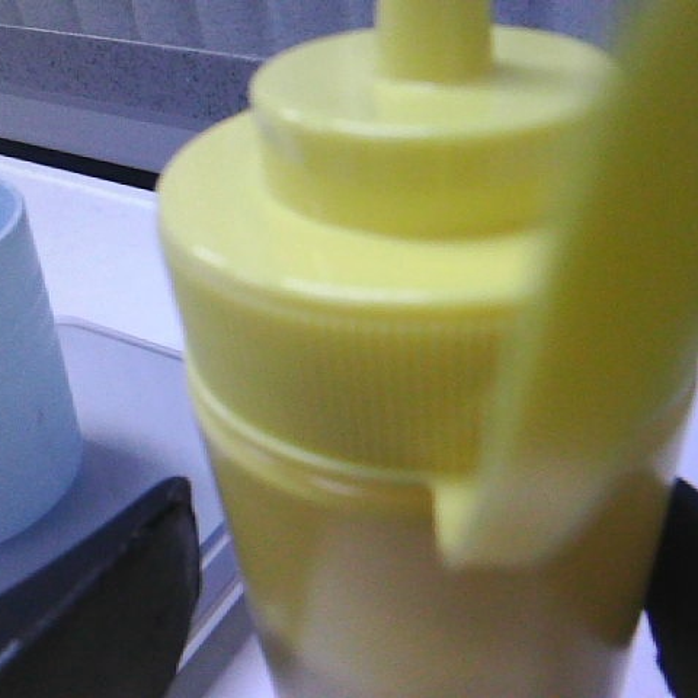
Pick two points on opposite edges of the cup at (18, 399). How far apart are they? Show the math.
True size ≈ 9.1 cm
Edges: (18, 194), (18, 531)
Size in pixels = 531 - 194 = 337 px
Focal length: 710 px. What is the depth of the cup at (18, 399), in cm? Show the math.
Distance from the camera = focal length · true size / size in pixels = 710 · 9.1 / 337 = 19.2 cm
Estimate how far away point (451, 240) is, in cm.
6.0
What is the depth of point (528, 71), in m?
0.067
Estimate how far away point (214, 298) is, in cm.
6.3
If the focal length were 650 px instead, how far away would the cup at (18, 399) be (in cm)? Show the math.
Distance from the camera = focal length · true size / size in pixels = 650 · 9.1 / 337 = 17.6 cm
